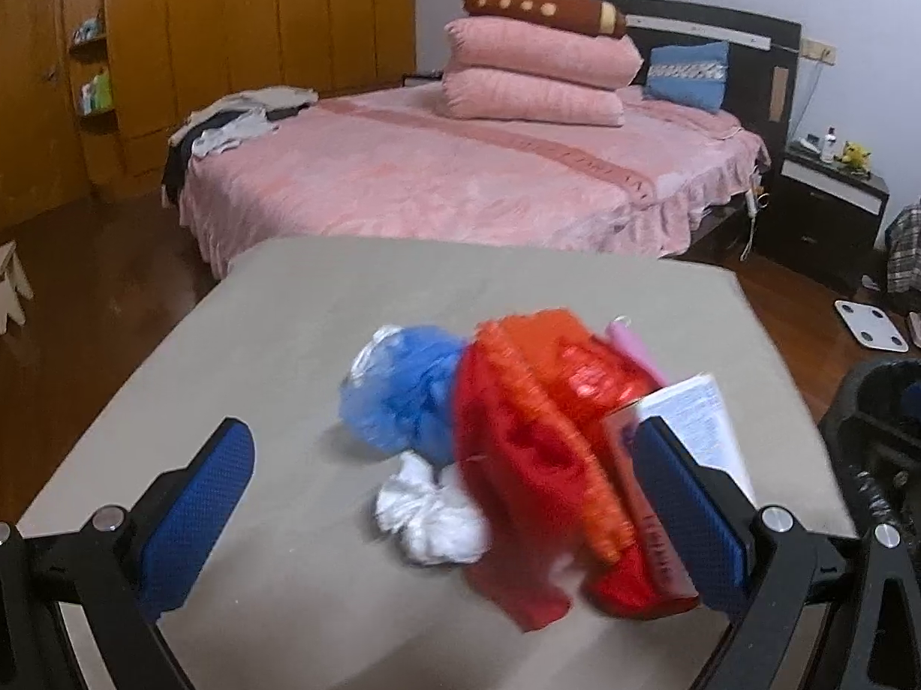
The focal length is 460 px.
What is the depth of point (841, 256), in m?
1.307
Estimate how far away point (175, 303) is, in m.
1.466
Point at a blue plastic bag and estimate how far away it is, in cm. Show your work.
Pixel: (396, 392)
Opposite edges: (394, 453), (407, 327)
Span in pixels = √((407 − 394)² + (453 − 327)²) = 127 px
Physical span ≈ 7.8 cm
Distance = focal length × physical span / span in pixels = 460 × 7.8 / 127 = 28.3 cm
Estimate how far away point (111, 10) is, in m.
1.799
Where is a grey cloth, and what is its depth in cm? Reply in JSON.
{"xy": [342, 663], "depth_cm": 16.5}
